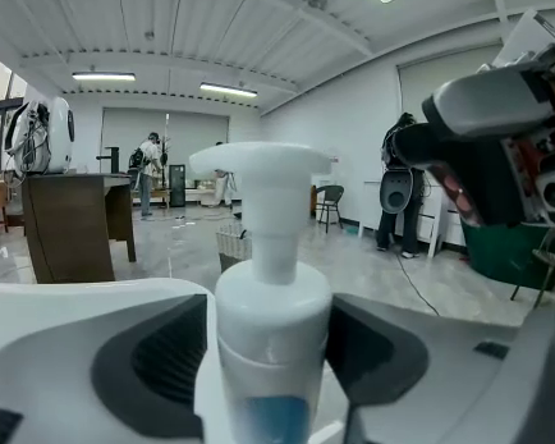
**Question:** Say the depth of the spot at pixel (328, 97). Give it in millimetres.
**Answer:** Around 3214 mm

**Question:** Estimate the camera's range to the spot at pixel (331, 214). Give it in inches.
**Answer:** Around 131.7 in

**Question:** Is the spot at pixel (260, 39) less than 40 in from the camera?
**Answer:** Nope

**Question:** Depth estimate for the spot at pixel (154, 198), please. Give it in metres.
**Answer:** Around 4.139 m

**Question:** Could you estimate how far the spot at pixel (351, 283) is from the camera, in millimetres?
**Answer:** Around 1400 mm

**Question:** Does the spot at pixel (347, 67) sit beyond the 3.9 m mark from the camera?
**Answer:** Nope

